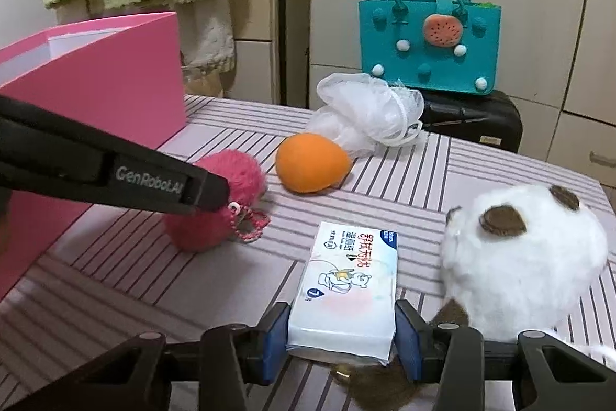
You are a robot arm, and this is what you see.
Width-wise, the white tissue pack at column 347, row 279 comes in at 3.7 cm.
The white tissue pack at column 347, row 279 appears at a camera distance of 15.0 cm.
